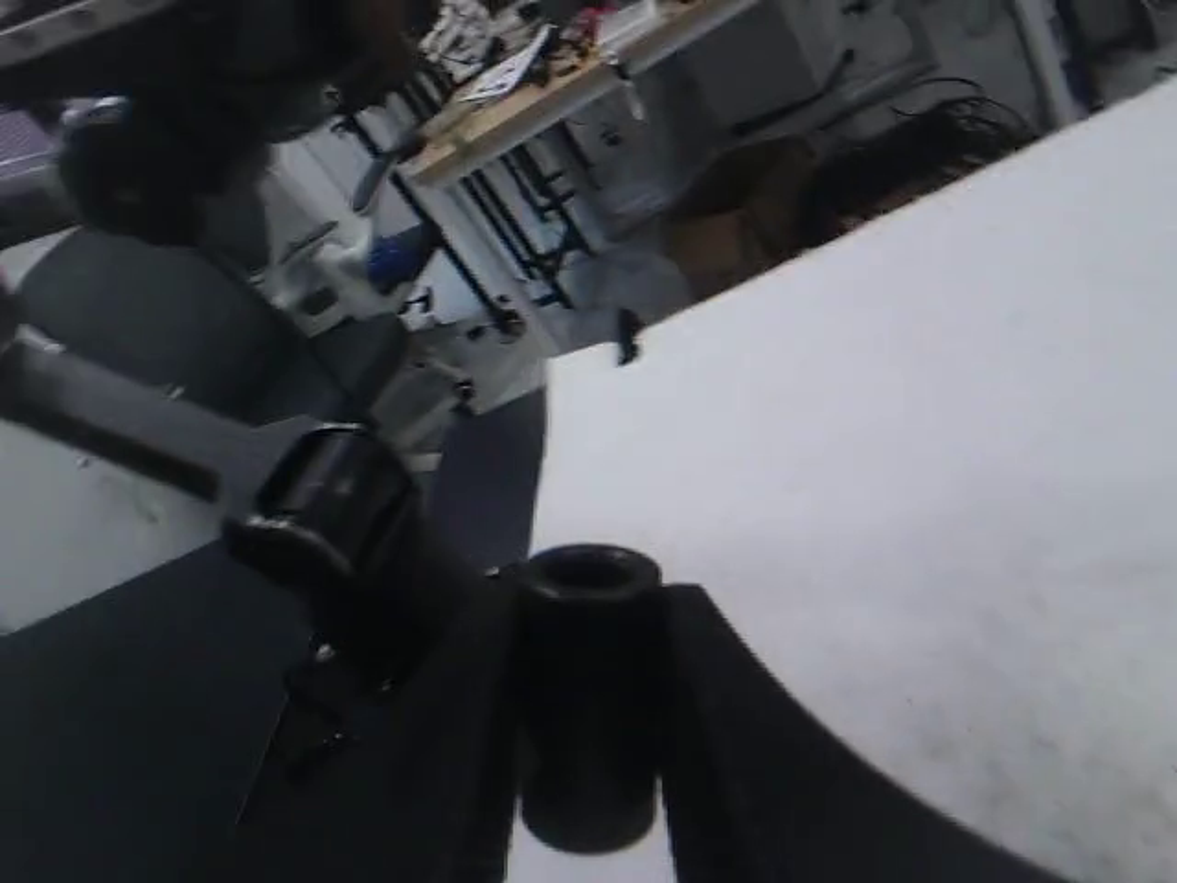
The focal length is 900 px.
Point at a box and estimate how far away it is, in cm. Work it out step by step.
Location: (732, 225)
Edges: (668, 250), (806, 181)
Size in pixels = sqrt((806 - 668)^2 + (250 - 181)^2) = 154 px
Physical size ≈ 35.2 cm
Depth = focal length * physical size / size in pixels = 900 * 35.2 / 154 = 205.7 cm
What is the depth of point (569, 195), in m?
3.20
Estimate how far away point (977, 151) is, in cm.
179.2
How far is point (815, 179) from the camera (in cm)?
205.0
